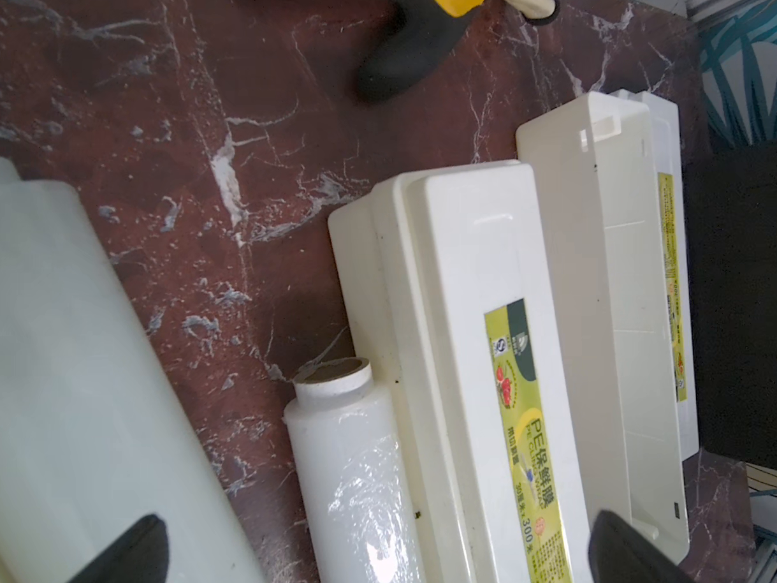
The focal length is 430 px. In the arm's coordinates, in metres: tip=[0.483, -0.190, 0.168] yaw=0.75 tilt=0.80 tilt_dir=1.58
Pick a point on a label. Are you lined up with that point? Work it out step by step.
Label: at (512, 357)
Spot straight below the gripper: (210, 419)
Offset right in the image ~ 0.114 m
Offset up in the image ~ 0.028 m
Image right, in the arm's axes = (cos(yaw), sin(yaw)) = (cos(0.75), sin(0.75)) = (0.732, 0.682)
Image up, in the arm's axes = (-sin(yaw), cos(yaw)) = (-0.682, 0.732)
Move = offset right * image right + offset up * image up = 0.114 * (0.732, 0.682) + 0.028 * (-0.682, 0.732) = (0.064, 0.098) m
Goal = tip + move = (0.483, -0.190) + (0.064, 0.098) = (0.547, -0.092) m
Length of the move = sqrt(0.064**2 + 0.098**2) = 0.117 m
Lined up (within 0.02 m)? 0.117 >= 0.02, so no
